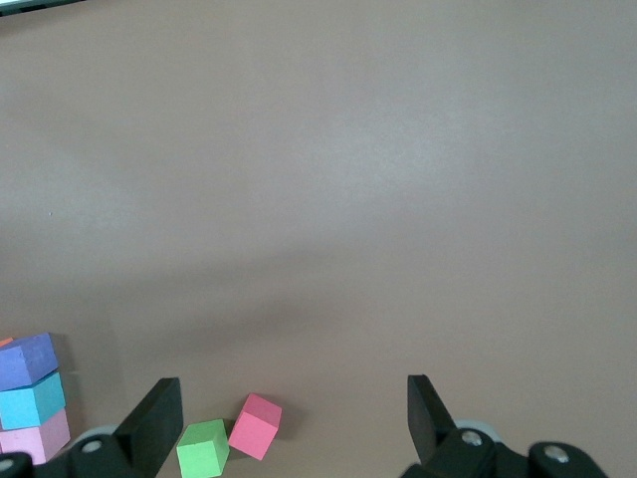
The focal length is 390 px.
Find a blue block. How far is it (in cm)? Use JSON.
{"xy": [27, 407], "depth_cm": 58.3}
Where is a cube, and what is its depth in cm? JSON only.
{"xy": [255, 428], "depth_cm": 58.2}
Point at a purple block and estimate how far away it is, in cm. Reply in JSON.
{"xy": [27, 358], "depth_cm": 58.2}
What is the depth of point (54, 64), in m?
0.588
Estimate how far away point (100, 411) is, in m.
0.645
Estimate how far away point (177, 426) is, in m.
0.147
